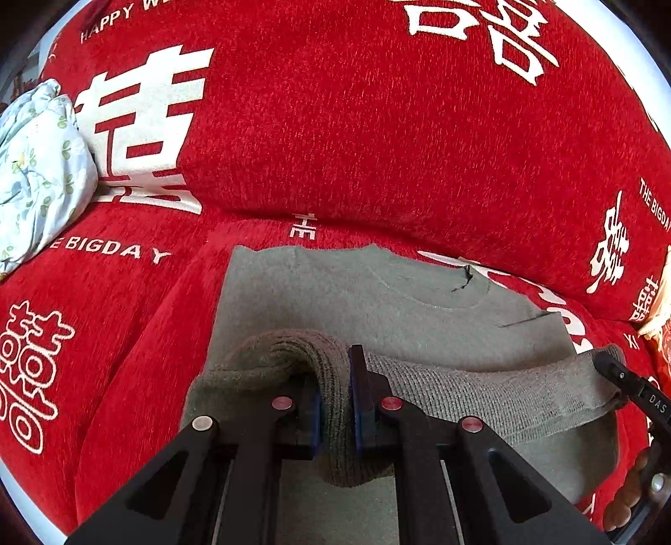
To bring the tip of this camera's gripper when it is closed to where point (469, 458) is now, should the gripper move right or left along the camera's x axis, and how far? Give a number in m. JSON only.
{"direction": "right", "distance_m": 0.038}

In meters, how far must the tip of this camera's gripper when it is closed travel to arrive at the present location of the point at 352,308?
0.114

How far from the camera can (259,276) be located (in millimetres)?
235

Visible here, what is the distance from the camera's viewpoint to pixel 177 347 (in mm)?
192

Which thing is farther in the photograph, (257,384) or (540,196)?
(540,196)

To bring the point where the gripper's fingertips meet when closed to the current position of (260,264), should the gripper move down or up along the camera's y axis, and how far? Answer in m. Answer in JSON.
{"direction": "up", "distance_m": 0.057}

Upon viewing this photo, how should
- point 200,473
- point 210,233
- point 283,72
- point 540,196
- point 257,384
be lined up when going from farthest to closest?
point 210,233 → point 540,196 → point 283,72 → point 257,384 → point 200,473

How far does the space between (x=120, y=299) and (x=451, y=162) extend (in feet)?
1.327

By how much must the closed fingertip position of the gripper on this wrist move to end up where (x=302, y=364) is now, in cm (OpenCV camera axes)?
(-1.5, 0.0, -2.0)

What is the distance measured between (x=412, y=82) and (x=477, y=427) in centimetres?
30.7

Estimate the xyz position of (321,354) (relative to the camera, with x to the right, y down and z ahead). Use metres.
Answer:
(-0.007, 0.029, 0.106)

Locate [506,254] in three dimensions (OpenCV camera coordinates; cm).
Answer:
(24.2, -4.6, 31.4)

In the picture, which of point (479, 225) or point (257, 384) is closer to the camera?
point (257, 384)

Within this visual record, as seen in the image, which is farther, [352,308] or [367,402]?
[352,308]

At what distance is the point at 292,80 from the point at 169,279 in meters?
0.280

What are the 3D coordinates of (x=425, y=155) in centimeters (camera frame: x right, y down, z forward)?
(9.6, -14.4, 24.8)

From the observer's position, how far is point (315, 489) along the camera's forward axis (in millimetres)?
120

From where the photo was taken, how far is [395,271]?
0.296 metres

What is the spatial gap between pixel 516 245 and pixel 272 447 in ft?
1.220

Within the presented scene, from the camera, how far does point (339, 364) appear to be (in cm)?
10.3

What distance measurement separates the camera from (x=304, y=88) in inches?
8.99

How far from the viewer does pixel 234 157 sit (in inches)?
10.32

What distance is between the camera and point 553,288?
36.9 cm

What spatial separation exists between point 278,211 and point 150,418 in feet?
0.920

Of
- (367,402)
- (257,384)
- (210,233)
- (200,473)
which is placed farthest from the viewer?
(210,233)

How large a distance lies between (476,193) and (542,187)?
0.110 metres

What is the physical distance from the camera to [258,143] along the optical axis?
254mm
